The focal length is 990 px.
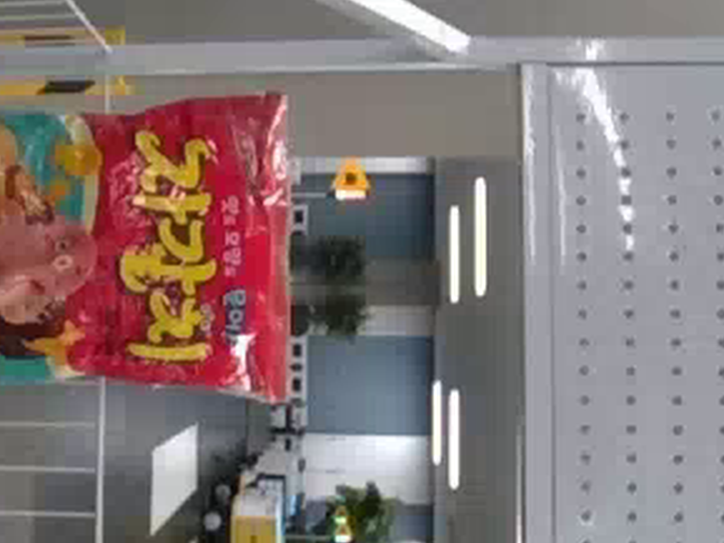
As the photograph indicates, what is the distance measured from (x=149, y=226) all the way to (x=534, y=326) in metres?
0.224

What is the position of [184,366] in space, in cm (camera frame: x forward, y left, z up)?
(53.1, 9.7, -5.2)

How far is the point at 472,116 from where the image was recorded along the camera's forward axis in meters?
1.949

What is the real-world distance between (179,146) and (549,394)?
0.817 ft

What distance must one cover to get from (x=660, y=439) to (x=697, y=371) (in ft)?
0.141

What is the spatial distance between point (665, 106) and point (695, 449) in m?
0.193

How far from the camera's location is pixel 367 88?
1720mm

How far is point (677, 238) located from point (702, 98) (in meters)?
0.082

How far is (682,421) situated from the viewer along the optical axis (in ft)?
1.900

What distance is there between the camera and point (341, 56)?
0.581m

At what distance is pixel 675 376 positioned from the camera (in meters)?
0.581

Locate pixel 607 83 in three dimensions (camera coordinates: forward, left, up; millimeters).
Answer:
(590, -138, 108)

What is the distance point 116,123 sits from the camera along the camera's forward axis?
0.517 metres

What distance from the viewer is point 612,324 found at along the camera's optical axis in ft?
1.904

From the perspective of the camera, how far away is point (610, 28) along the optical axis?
5.301 feet

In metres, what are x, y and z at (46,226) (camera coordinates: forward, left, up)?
(0.492, 0.163, 0.023)

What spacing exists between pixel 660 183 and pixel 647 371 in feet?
0.349

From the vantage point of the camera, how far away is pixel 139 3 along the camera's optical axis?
1.614 meters
